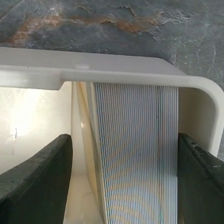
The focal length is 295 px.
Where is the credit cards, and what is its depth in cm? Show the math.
Pixel: (137, 164)
Edges: (100, 158), (176, 158)
Size in the image = 176 − 100 = 76 px
True size ≈ 3.5 cm
Depth = focal length × true size / size in the image = 295 × 3.5 / 76 = 13.6 cm
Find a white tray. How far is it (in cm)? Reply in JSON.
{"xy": [201, 92], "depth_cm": 12.4}
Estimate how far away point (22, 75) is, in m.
0.110
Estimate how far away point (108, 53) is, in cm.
17.3
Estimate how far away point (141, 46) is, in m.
0.172
